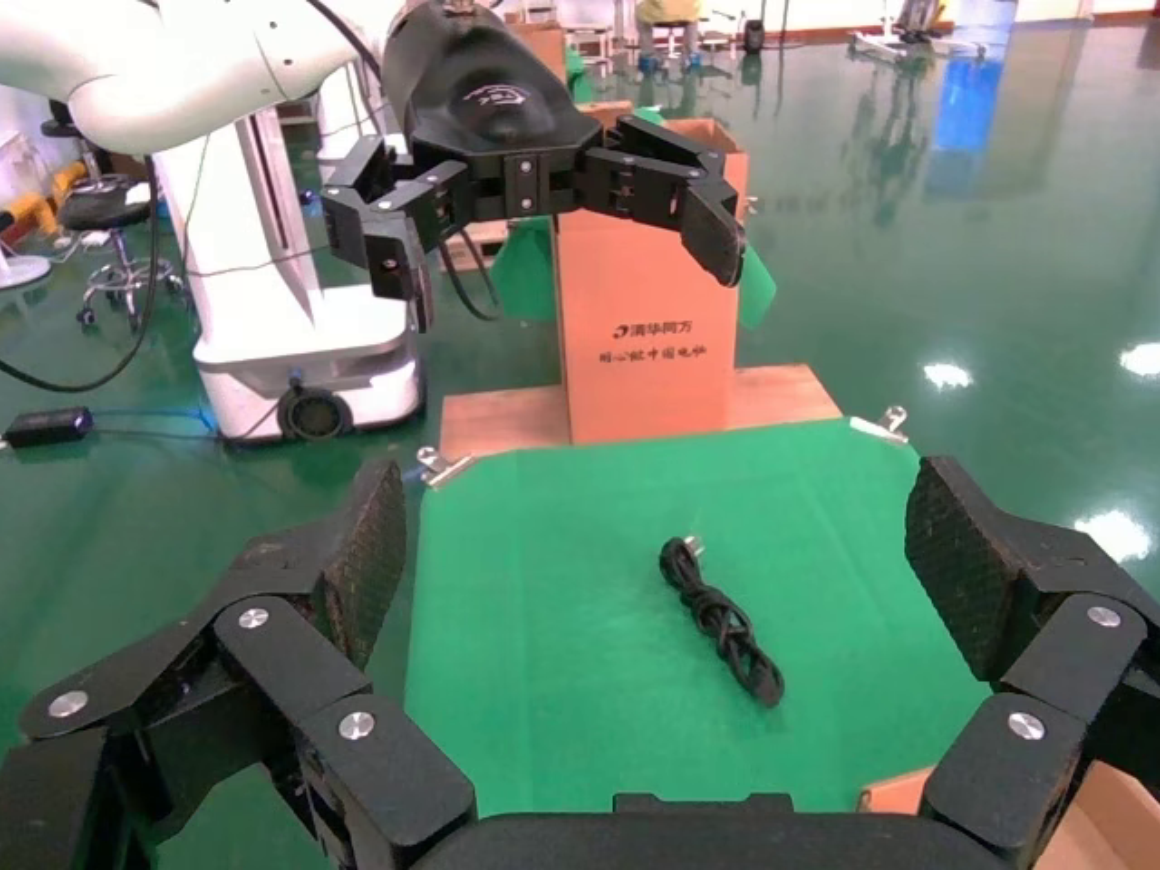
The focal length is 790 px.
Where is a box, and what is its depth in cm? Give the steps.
Position in the image: (646, 309)
Edge pixels: (561, 328), (736, 317)
Size in pixels = √((736 - 561)² + (328 - 317)²) = 175 px
Physical size ≈ 41.5 cm
Depth = focal length × physical size / size in pixels = 790 × 41.5 / 175 = 187.3 cm
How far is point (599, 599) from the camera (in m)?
0.779
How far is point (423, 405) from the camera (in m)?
2.503
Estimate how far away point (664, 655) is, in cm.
71.7
